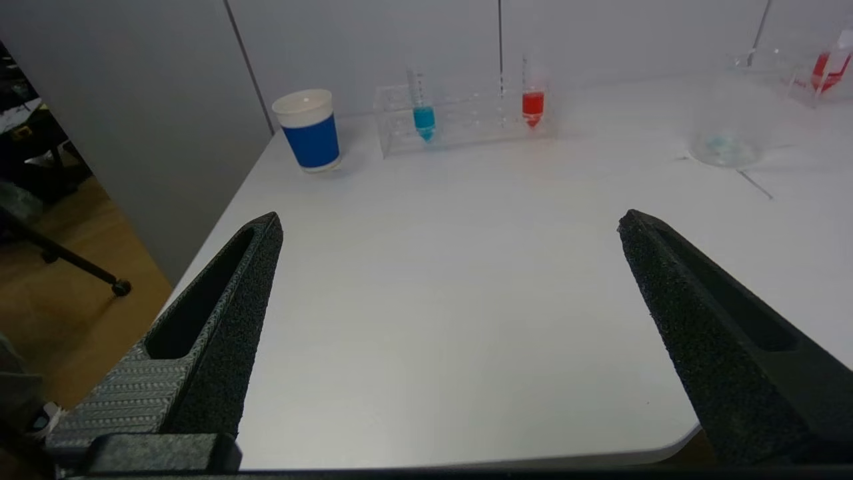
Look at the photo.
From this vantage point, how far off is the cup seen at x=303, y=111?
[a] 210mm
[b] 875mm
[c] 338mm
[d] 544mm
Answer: d
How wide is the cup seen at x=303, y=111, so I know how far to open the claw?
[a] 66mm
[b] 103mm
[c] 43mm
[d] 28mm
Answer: a
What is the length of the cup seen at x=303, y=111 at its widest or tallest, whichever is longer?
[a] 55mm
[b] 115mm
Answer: b
